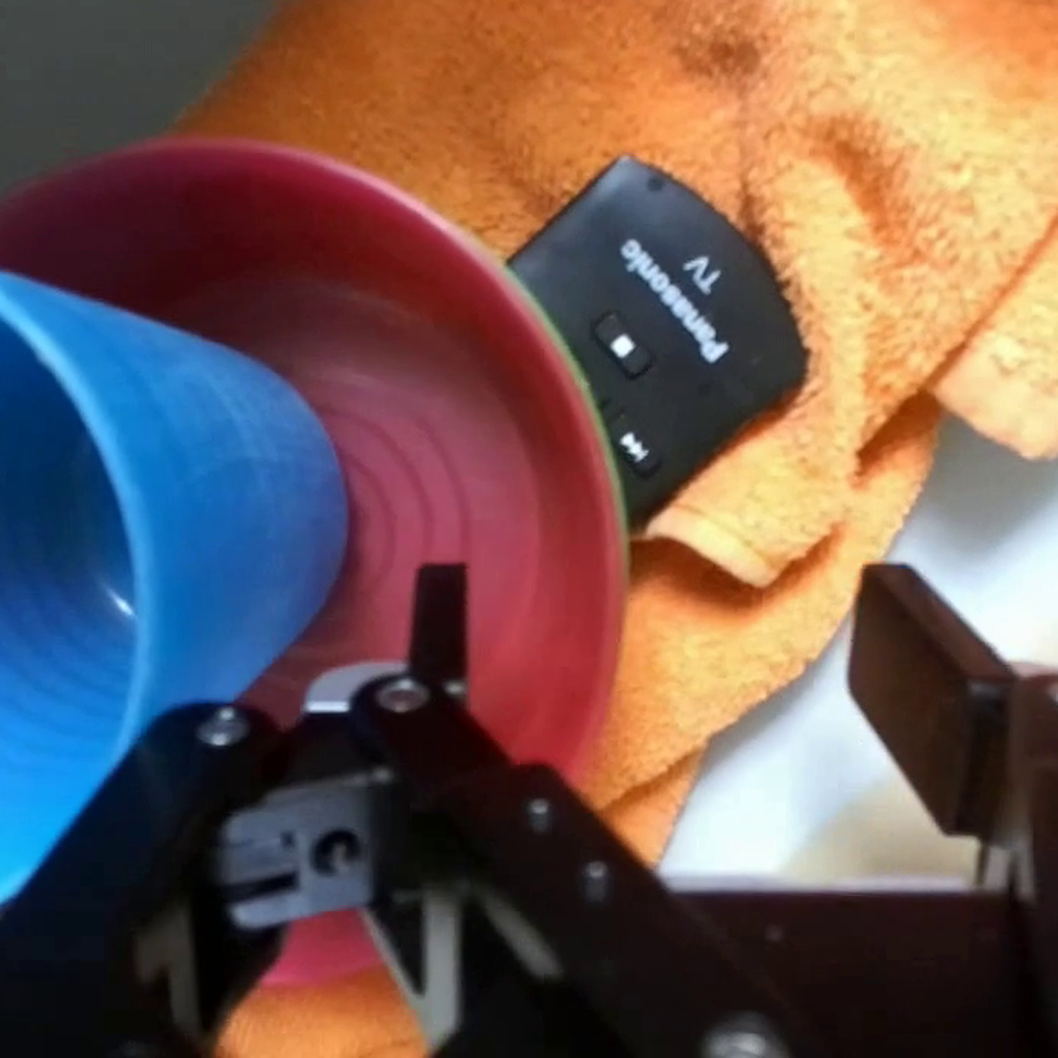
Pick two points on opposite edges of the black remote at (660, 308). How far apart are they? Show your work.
Actual size ~ 5.2 cm
Edge pixels: (598, 175), (725, 448)
Apparent size = sqrt((725 - 598)**2 + (448 - 175)**2) = 301 px
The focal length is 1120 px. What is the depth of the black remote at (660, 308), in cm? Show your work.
Distance = focal length * actual size / apparent size = 1120 * 5.2 / 301 = 19.3 cm
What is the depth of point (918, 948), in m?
0.09
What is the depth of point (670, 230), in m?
0.19
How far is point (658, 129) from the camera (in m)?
0.19
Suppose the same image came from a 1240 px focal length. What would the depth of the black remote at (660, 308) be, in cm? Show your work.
Distance = focal length * actual size / apparent size = 1240 * 5.2 / 301 = 21.4 cm
